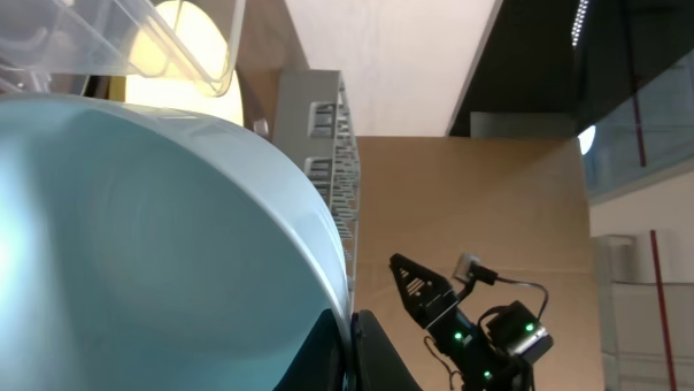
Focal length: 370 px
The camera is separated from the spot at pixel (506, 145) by 1.215 metres.
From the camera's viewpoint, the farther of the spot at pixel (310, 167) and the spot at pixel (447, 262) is the spot at pixel (447, 262).
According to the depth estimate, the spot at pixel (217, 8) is 0.200 metres from the camera.
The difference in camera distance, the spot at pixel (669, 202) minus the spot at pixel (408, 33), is 1.194 metres.
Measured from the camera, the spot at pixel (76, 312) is 0.137 metres away.
